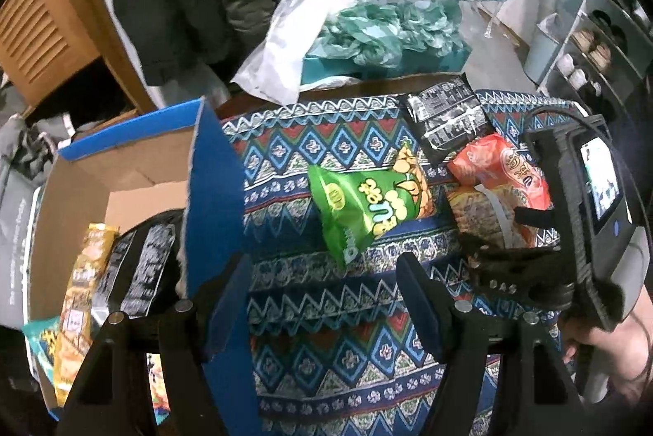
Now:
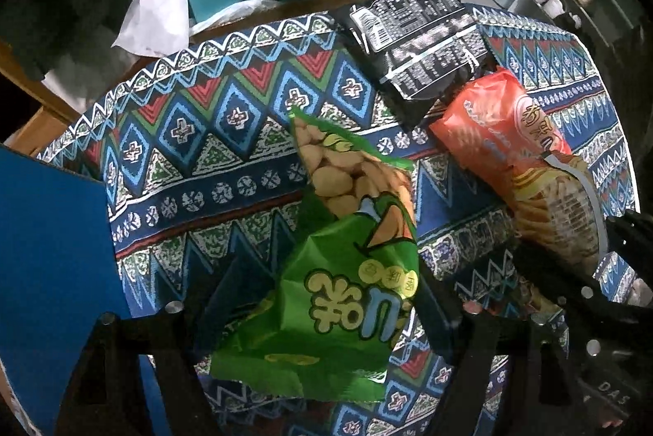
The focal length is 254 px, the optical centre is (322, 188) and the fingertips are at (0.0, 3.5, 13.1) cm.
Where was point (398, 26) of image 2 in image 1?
[432, 107]
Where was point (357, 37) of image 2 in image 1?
[410, 113]
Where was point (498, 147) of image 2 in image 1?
[488, 180]
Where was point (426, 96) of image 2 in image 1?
[445, 147]
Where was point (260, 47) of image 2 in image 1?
[358, 111]
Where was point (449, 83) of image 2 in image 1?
[461, 141]
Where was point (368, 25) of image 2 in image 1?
[417, 106]
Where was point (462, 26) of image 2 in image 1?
[471, 107]
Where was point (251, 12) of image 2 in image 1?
[342, 84]
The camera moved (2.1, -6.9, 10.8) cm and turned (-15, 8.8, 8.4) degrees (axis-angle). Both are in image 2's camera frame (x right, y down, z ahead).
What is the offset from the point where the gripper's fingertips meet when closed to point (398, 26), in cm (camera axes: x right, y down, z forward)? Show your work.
Same point in image 1: (432, 107)
Lens distortion: too large to triangulate
Depth by eye ≈ 12.5 cm
Right of the camera ≈ 4.6 cm
Down from the camera ≈ -9.7 cm
Offset = (right, down, depth) - fingertips = (4.6, -9.7, 12.5) - (0.0, 3.5, 13.1) = (4.6, -13.2, -0.6) cm
Between the fingers? no
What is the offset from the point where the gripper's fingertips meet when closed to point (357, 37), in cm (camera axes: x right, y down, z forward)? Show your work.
Same point in image 1: (410, 113)
Lens distortion: too large to triangulate
Depth by eye ≈ 12.8 cm
Right of the camera ≈ 2.0 cm
Down from the camera ≈ -8.8 cm
Offset = (right, down, depth) - fingertips = (2.0, -8.8, 12.8) - (0.0, 3.5, 13.1) = (2.0, -12.3, -0.3) cm
Between the fingers? no
